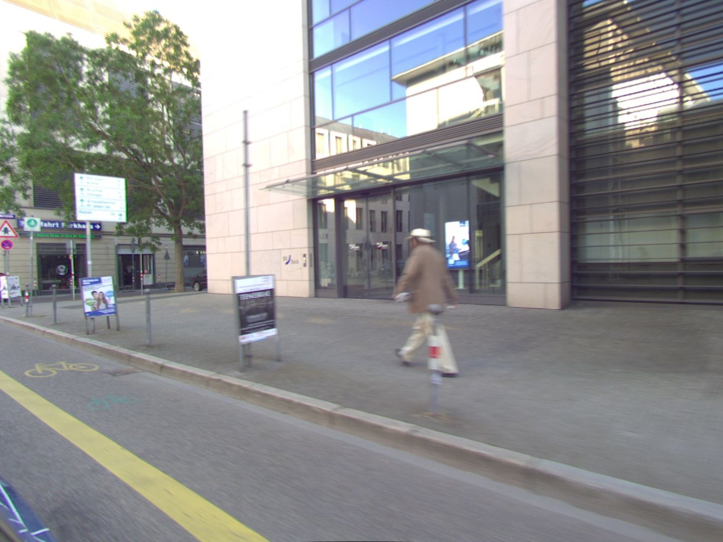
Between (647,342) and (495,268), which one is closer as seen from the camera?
(647,342)

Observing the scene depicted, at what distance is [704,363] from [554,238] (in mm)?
4959

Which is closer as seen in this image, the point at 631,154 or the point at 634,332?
the point at 634,332

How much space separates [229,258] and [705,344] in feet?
52.9

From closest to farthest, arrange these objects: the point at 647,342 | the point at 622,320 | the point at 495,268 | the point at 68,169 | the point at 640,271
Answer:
the point at 647,342, the point at 622,320, the point at 640,271, the point at 68,169, the point at 495,268

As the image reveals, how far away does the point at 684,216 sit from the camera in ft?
30.4

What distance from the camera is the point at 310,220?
15.5m

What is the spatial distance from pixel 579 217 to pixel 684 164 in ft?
7.30

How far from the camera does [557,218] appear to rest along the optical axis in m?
9.99

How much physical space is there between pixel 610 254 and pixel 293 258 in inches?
389

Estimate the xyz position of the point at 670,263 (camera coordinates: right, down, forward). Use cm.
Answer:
(660, -17, 967)

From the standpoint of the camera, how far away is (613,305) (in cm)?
1006

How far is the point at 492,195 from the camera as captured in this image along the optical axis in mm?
31278

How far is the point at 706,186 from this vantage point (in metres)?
9.03

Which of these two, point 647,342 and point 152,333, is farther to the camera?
point 152,333

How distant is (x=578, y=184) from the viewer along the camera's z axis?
34.7 feet

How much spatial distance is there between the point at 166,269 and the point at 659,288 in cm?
3499

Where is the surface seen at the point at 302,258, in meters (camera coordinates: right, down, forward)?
(-2.05, -0.44, 15.66)

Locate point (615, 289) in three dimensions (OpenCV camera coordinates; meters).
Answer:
(5.72, 0.40, 10.19)

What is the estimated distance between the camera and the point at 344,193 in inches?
560

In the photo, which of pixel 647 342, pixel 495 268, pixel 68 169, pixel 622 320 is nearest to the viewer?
pixel 647 342

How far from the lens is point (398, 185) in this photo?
12758 millimetres

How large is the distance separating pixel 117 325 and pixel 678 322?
11.4m
